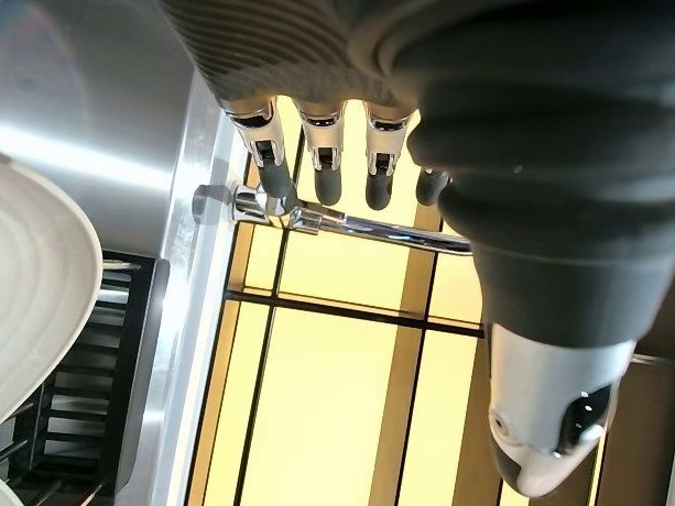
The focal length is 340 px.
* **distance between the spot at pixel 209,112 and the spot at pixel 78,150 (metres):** 0.102
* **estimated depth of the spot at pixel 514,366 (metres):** 0.065
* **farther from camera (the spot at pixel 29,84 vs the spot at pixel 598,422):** spot at pixel 29,84
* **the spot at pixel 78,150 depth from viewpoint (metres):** 0.262
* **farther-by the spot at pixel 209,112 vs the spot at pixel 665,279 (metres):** 0.254
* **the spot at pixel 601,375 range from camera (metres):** 0.058
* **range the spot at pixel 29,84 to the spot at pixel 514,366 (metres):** 0.338
